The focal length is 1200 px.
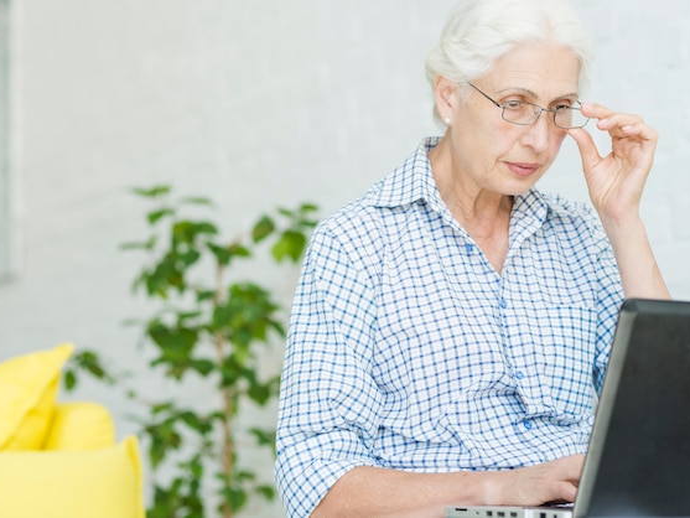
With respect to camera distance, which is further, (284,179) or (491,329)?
(284,179)

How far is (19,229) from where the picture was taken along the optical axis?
4.66 m

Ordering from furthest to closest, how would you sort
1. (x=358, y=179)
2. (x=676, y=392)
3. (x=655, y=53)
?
(x=358, y=179)
(x=655, y=53)
(x=676, y=392)

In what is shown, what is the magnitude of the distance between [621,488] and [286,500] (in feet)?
2.03

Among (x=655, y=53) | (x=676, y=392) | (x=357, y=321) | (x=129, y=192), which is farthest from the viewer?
(x=129, y=192)

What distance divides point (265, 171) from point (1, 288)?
1.81 m

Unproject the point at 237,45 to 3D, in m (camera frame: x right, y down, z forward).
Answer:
(-0.32, -0.63, 3.54)

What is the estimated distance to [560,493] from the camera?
1.29 meters

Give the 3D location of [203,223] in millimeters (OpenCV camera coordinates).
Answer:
(-349, -87, 2965)

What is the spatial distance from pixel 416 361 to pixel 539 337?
210 millimetres

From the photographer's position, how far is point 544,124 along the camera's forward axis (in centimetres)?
178

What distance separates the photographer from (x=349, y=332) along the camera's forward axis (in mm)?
1698

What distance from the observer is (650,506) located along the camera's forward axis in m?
1.14

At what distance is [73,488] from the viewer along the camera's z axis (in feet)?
6.67

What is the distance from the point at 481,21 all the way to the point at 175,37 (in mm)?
2205

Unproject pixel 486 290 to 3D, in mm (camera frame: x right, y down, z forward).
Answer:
(215, 48, 1828)

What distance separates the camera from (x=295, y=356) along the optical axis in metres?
1.69

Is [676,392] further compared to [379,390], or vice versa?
[379,390]

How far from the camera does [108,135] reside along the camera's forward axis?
13.6ft

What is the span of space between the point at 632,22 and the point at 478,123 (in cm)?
72

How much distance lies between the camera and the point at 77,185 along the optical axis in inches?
170

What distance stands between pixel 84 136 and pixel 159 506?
5.59ft

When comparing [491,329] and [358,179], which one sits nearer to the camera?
[491,329]
